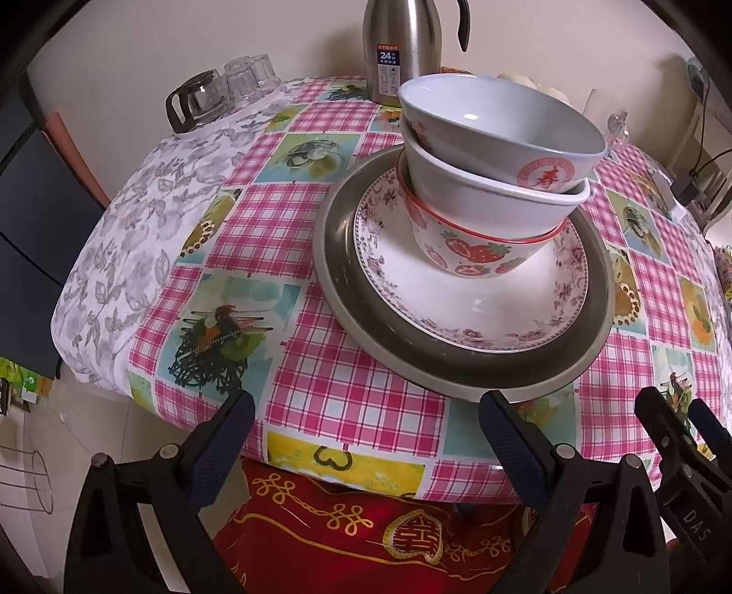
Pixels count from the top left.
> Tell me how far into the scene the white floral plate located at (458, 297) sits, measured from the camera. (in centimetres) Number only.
18.3
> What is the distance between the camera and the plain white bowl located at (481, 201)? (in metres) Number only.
0.109
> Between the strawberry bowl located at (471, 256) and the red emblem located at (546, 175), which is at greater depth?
strawberry bowl
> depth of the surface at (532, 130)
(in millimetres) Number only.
128
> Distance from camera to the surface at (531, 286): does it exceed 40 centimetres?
No
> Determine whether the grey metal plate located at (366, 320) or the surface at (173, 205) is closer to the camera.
grey metal plate located at (366, 320)
